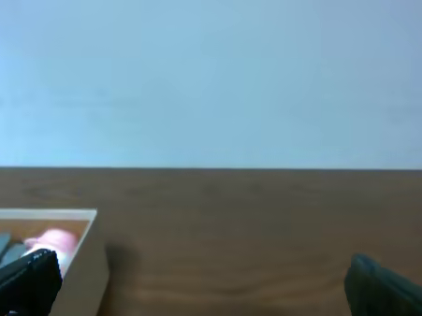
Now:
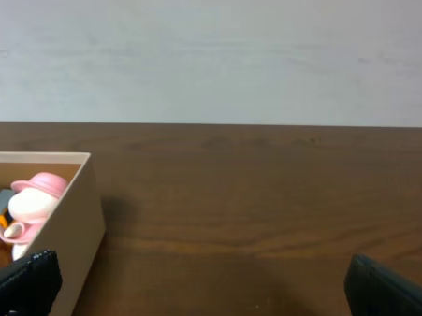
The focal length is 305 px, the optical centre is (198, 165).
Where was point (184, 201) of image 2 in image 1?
[183, 249]
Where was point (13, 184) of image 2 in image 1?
[26, 241]
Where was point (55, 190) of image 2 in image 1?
[65, 246]
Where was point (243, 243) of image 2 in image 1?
[239, 292]
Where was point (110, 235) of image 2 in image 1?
[114, 284]
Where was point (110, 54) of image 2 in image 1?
[114, 106]
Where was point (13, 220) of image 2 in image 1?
hidden
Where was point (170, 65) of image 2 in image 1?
[170, 116]
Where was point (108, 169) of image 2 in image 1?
[111, 216]
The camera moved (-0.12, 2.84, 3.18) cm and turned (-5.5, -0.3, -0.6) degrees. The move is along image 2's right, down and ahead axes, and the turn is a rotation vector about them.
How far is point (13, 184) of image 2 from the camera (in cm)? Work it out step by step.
Match in image 1: (26, 241)
Lens distortion: small
With the camera's turn undone = (26, 241) rotated by (5.5, 0.3, 0.6) degrees = (31, 209)
Disparity in y = 209 - 184 = 25 px
Pixels from centre = 209 - 165 = 44 px
Depth = (focal length × move down - pixels from centre × move ahead) / disparity = (305 × 2.84 - 44 × 3.18) / 25 = (866.2 - 139.92) / 25 = 726.28 / 25 = 29.1 cm
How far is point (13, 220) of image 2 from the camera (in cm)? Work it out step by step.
Match in image 1: hidden, so can't triangulate
Depth ≈ 27.4 cm
